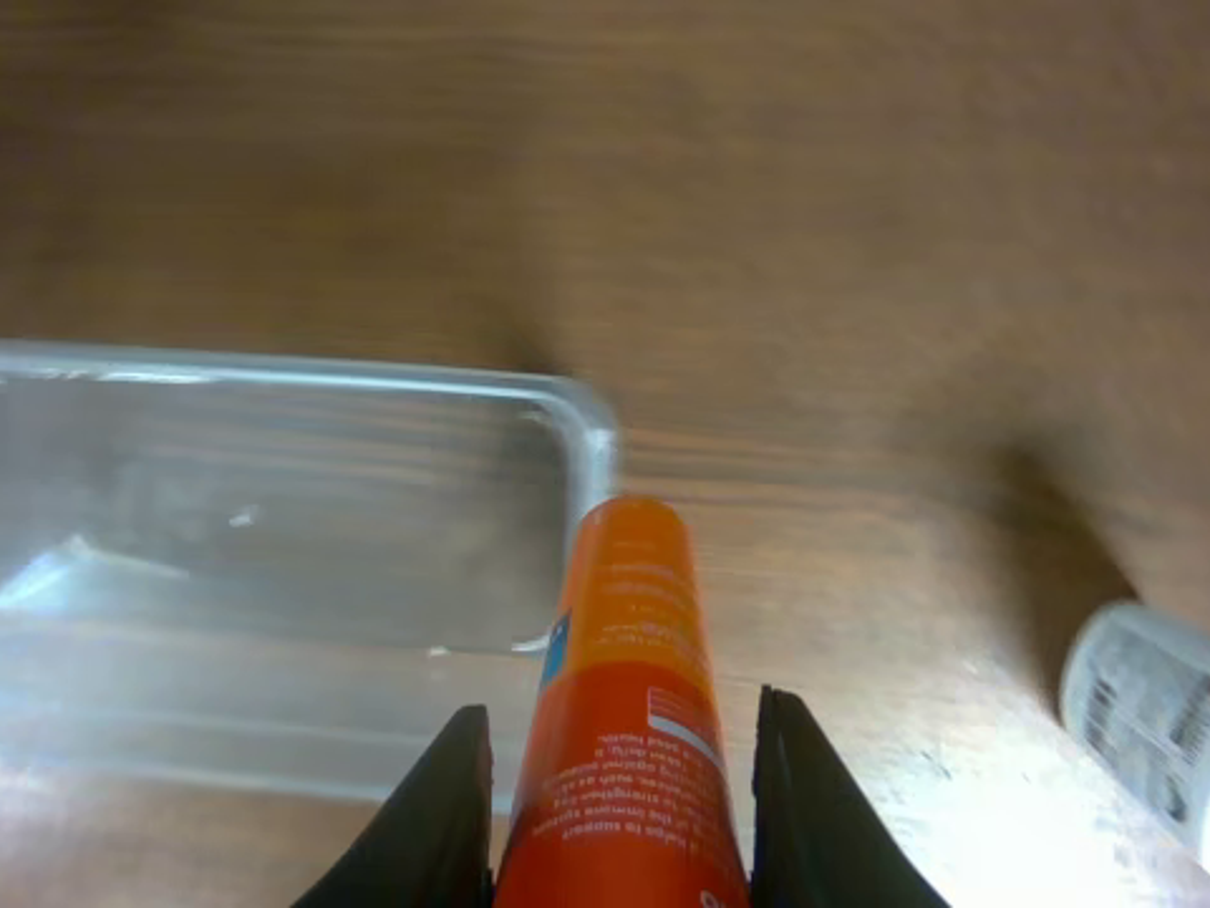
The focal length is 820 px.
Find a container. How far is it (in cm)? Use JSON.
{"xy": [180, 566], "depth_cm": 35.9}
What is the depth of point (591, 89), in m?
0.323
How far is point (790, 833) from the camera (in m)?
0.072
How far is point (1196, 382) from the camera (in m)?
0.311
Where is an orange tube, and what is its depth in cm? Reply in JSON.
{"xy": [623, 843], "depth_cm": 7.6}
